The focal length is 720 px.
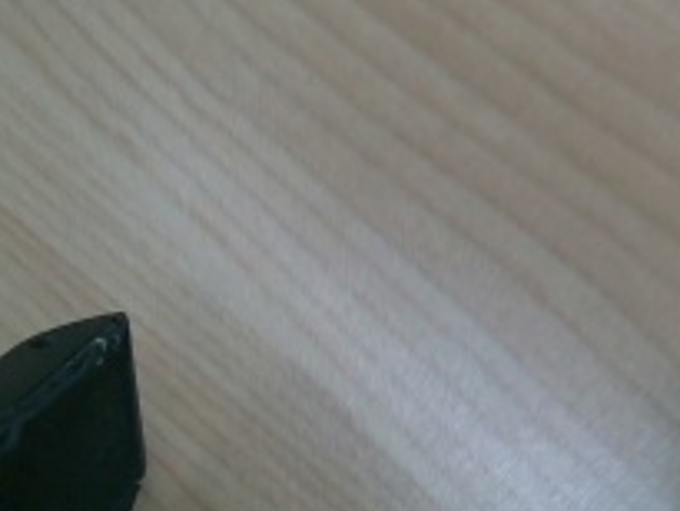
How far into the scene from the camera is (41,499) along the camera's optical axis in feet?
0.225

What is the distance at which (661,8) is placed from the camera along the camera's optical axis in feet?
0.475

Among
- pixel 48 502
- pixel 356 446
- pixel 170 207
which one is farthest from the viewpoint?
pixel 170 207

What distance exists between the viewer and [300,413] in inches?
4.38

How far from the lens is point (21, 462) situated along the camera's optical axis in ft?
0.216

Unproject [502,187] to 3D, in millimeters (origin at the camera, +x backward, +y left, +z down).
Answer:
(-127, -29, -12)

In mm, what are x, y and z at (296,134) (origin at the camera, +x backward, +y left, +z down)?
(-135, 7, -22)

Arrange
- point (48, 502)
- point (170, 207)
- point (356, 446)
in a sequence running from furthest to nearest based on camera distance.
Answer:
point (170, 207) → point (356, 446) → point (48, 502)

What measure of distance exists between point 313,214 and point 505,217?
0.033m

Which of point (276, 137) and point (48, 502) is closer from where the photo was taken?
point (48, 502)

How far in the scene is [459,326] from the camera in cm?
11.6

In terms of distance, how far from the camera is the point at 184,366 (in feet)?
0.380

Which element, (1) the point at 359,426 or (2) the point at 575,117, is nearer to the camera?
(1) the point at 359,426

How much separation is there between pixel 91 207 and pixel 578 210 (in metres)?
0.085

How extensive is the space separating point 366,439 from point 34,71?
95 mm

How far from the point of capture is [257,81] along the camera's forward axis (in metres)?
0.142

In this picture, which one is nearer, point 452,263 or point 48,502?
point 48,502

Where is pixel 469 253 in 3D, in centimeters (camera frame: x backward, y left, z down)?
(-12.2, -2.2, 0.0)

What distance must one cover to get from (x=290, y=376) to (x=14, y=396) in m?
0.050

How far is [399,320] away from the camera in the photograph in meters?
0.117

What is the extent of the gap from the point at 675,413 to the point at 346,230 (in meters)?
0.061

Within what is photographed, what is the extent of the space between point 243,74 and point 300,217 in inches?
1.34

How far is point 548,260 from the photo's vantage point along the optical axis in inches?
4.72
